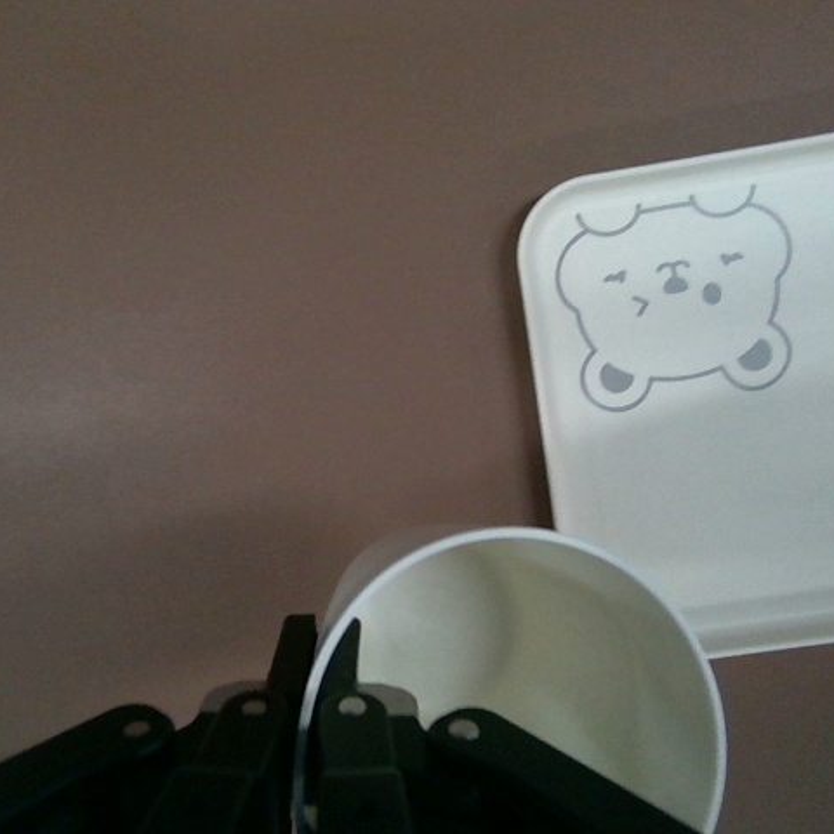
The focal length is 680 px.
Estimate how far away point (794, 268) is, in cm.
29.5
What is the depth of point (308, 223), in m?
0.307
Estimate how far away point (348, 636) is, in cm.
14.9
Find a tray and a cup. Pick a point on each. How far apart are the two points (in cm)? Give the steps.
Tray: at (716, 299), depth ≈ 29.8 cm
Cup: at (523, 624), depth ≈ 19.1 cm
Difference in the image plane ≈ 15.9 cm
Depth difference = 29.8 - 19.1 = 10.7 cm
Distance = √(difference in the image plane² + depth difference²) = √(15.9² + 10.7²) = 19.2 cm
